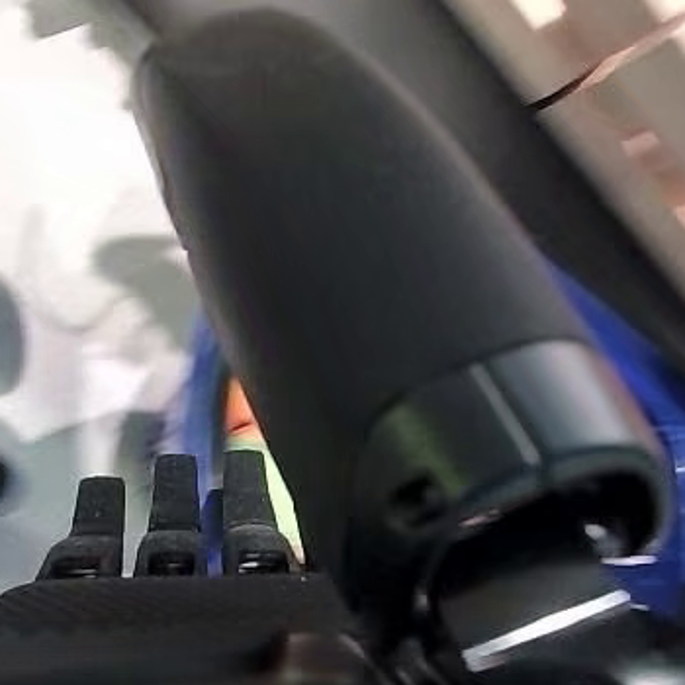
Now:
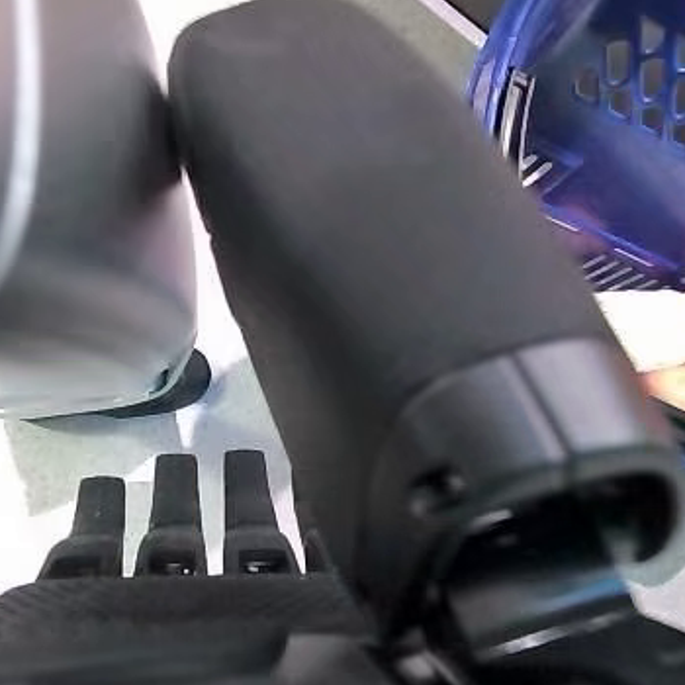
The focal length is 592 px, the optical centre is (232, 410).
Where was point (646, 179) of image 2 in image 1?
hidden
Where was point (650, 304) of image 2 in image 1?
hidden
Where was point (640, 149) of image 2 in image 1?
hidden
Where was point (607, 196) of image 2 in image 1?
hidden
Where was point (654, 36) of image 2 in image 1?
hidden
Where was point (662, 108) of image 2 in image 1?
hidden
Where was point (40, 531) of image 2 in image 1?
out of view
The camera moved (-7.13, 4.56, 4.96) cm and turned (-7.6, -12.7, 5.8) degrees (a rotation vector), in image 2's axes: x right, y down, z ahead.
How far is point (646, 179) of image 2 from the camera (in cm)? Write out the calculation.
Match in image 1: hidden, so can't triangulate
Depth: about 47.3 cm
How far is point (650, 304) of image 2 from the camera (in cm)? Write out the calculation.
Match in image 1: hidden, so can't triangulate
Depth: about 48.1 cm
